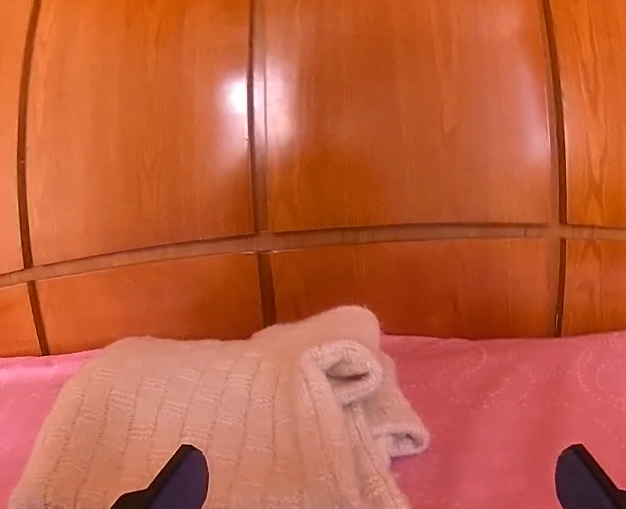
Tell me the distance from the camera to the spot at (51, 396). Say it as you would aloud.
Three hundred sixty-five millimetres.
Say the depth of the spot at (188, 265). Say it as you would aloud.
Five hundred four millimetres.
From the camera's viewpoint, is the spot at (594, 185) closer in than the spot at (241, 439)? Yes or no?
No.
What's the range from the camera to the spot at (134, 201)? Say it as you would aloud.
Four hundred ninety-eight millimetres.
How far does the camera sit from the spot at (381, 15)? Say it as you would aloud.
Four hundred fifty-five millimetres.
What's the camera depth reading for the spot at (393, 357)? Say it as you would aloud.
Four hundred eighteen millimetres.
Checking: how far is the spot at (188, 265) from the spot at (594, 185)? Say it as you would aloud.
Five hundred thirty millimetres.
